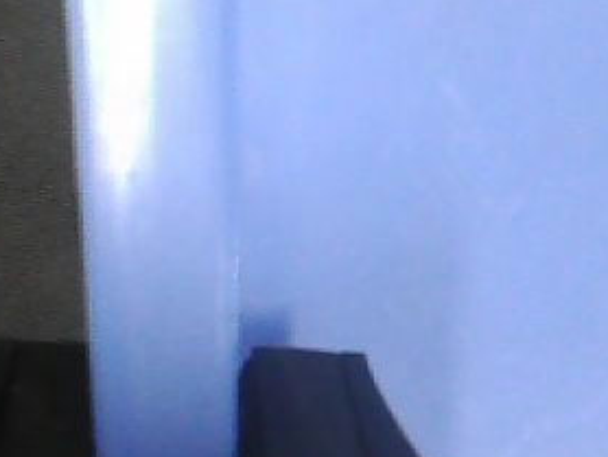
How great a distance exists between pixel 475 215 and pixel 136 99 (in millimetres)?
81

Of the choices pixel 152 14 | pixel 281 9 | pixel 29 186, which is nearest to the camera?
pixel 152 14

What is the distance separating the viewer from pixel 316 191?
16.1 cm

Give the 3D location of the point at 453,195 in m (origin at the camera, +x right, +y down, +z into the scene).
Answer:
(0.021, -0.005, 0.161)

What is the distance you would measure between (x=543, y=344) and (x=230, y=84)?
2.56 inches

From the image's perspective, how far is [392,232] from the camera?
0.16 meters

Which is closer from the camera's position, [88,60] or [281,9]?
[88,60]

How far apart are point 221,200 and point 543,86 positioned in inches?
2.86

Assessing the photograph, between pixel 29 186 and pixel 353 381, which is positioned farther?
pixel 29 186

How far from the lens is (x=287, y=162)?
159 mm

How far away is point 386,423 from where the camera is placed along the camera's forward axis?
4.03 inches

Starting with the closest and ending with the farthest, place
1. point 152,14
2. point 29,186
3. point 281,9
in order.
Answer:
point 152,14
point 281,9
point 29,186

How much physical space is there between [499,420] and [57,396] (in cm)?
9.7

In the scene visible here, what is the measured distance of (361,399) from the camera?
0.344ft

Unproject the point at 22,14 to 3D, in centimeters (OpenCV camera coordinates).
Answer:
(-7.9, -6.1, 29.9)

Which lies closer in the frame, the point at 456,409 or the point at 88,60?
the point at 88,60

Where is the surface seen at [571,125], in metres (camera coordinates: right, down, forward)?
(0.037, -0.015, 0.160)

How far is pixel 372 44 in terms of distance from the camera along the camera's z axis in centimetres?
15.3

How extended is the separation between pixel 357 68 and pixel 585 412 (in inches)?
2.57

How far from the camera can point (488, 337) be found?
170 mm

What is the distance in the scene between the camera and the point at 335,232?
162 mm

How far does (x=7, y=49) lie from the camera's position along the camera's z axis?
299 millimetres
